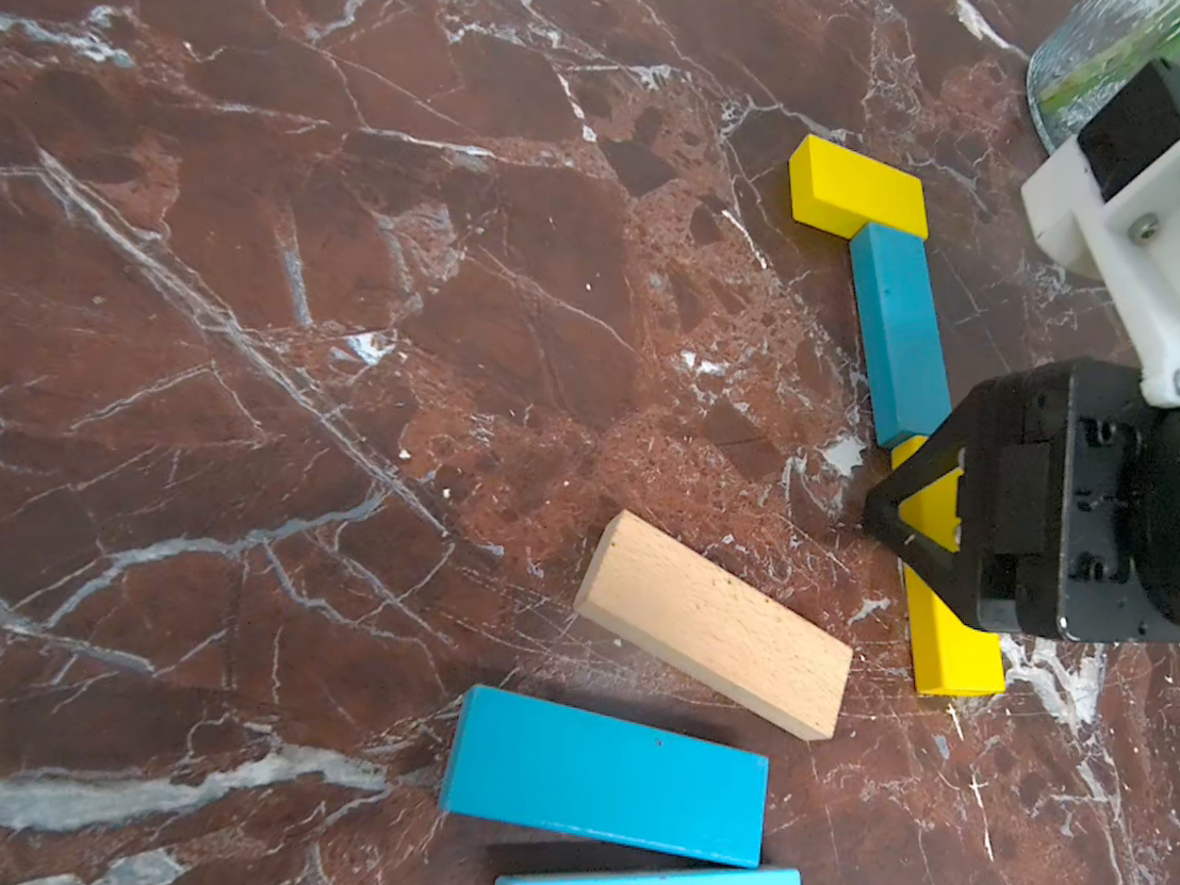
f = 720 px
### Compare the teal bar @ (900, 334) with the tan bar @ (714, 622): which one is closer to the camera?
tan bar

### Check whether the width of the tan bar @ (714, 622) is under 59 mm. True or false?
true

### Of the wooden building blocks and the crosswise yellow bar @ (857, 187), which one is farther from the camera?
crosswise yellow bar

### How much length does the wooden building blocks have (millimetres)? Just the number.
90

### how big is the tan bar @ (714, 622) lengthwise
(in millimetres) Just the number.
91

